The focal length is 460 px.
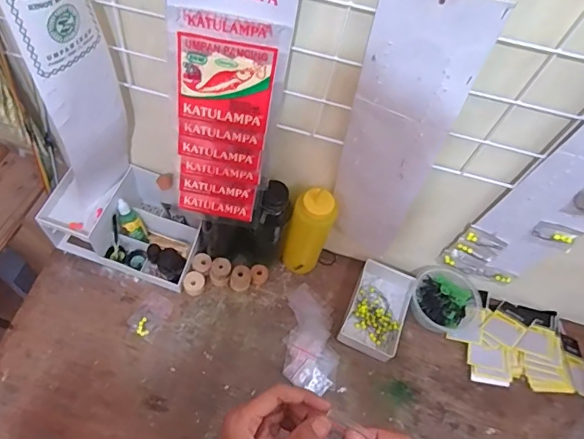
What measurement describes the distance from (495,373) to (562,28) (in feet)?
1.617

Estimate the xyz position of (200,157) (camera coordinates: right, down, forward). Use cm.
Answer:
(-11.2, -7.5, 54.9)

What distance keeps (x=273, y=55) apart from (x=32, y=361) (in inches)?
21.67

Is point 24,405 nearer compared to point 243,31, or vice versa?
point 243,31

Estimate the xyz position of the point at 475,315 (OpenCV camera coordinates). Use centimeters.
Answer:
(27.6, 14.5, 73.3)

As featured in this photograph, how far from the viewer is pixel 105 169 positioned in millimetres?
644

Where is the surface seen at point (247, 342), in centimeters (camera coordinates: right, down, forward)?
(-7.1, 18.7, 70.5)

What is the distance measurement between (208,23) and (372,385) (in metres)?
0.547

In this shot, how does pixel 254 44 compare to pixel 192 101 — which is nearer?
pixel 254 44

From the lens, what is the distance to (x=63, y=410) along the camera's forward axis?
611 mm

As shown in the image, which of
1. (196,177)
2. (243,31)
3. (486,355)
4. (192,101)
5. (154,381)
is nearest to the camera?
(243,31)

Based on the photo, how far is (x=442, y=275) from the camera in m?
0.750

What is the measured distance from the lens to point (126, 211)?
703 mm

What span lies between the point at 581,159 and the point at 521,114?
7.2cm

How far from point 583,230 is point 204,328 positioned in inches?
20.16

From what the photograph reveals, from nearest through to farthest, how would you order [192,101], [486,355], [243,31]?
[243,31] → [192,101] → [486,355]

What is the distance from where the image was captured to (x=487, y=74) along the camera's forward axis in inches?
17.25

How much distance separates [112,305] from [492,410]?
58.7 cm

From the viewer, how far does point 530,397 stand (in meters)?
0.717

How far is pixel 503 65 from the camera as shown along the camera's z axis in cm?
42.8

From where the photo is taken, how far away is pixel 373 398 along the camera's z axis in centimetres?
69.1

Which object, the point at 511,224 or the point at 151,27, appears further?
the point at 511,224

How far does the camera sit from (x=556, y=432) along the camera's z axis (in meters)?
0.703
